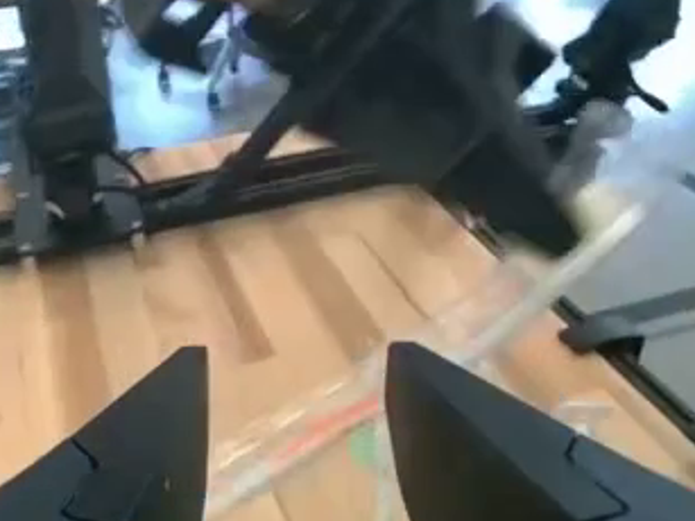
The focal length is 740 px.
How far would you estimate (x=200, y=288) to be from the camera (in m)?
0.653

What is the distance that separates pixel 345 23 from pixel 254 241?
0.536 metres

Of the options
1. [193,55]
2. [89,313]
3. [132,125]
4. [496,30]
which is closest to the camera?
[193,55]

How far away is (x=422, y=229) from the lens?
74.2 centimetres

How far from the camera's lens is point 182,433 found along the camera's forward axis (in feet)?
0.249

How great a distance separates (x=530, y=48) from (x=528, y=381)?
0.343 metres

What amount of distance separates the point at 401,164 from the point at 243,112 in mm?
2825

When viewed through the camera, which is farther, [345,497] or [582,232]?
[345,497]

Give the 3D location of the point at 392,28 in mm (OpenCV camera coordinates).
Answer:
(11, -60, 190)

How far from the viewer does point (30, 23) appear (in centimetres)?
54.5

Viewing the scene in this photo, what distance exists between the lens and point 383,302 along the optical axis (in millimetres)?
643

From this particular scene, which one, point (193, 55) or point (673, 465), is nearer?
point (193, 55)

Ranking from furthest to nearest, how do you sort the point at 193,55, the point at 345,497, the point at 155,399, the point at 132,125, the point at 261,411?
the point at 132,125 > the point at 261,411 > the point at 345,497 > the point at 193,55 > the point at 155,399

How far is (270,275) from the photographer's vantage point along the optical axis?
0.671 meters

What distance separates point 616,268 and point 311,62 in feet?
7.045

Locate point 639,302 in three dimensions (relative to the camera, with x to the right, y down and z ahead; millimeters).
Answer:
(761, 108, 2078)

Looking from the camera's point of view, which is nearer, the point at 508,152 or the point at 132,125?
the point at 508,152

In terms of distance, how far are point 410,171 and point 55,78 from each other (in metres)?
0.485

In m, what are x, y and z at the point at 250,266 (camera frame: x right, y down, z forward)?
(-0.093, 0.005, 0.685)

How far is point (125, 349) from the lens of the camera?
584mm

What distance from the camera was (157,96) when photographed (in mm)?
3095

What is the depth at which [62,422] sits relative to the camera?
516 millimetres

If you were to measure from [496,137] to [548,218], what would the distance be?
0.96 inches
